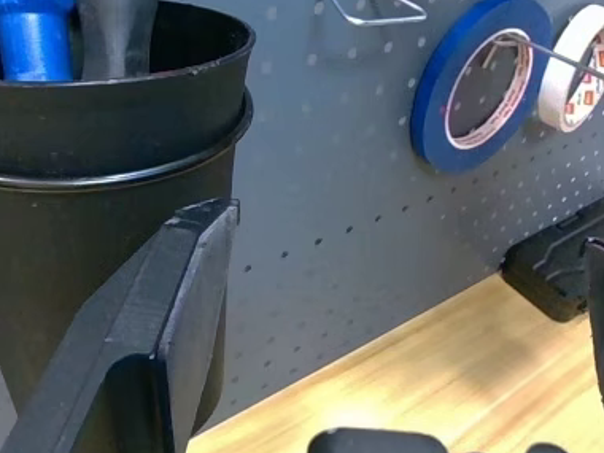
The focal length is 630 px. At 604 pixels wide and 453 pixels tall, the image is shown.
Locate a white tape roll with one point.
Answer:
(582,64)

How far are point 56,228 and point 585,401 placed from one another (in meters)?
0.45

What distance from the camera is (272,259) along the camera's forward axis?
354 mm

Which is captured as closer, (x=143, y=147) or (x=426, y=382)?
(x=143, y=147)

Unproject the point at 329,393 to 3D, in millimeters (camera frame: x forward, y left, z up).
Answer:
(470, -21, -124)

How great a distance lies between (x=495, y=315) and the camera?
0.54m

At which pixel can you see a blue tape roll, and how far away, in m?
[483,80], 0.381 m

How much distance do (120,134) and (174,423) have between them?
6.7 centimetres

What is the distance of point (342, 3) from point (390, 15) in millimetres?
33

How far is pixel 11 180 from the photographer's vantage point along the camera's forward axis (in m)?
0.14

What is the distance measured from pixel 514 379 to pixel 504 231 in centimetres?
12.6

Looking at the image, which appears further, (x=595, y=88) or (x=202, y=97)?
(x=595, y=88)

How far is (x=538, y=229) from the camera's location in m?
0.58

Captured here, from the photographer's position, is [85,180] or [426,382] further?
[426,382]

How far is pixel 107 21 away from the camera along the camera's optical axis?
179 millimetres

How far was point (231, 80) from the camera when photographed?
150 mm

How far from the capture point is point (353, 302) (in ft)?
1.42

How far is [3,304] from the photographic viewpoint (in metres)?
0.16

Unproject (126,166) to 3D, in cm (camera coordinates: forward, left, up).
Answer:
(14.1, 3.8, 1.3)
